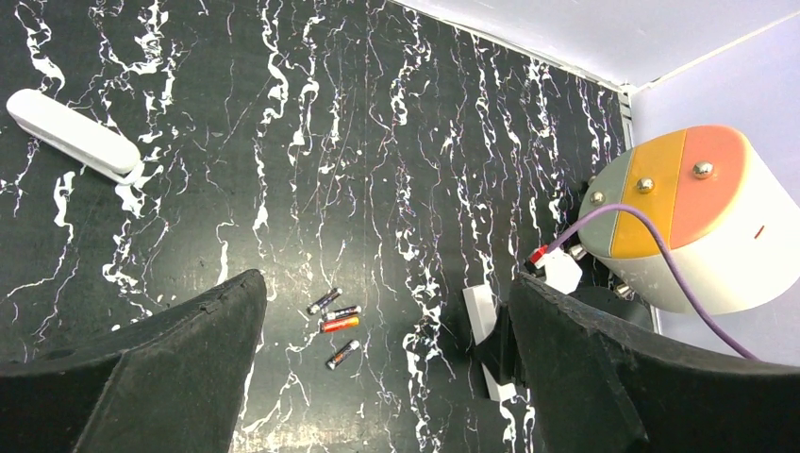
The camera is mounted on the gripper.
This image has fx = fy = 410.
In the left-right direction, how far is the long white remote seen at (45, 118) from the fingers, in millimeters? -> My estimate is 291 mm to the left.
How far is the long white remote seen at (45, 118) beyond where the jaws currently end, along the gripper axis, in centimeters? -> Roughly 20.8 cm ahead of the tips.
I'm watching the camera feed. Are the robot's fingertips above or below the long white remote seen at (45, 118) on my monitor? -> In the image, the robot's fingertips are below the long white remote seen at (45, 118).
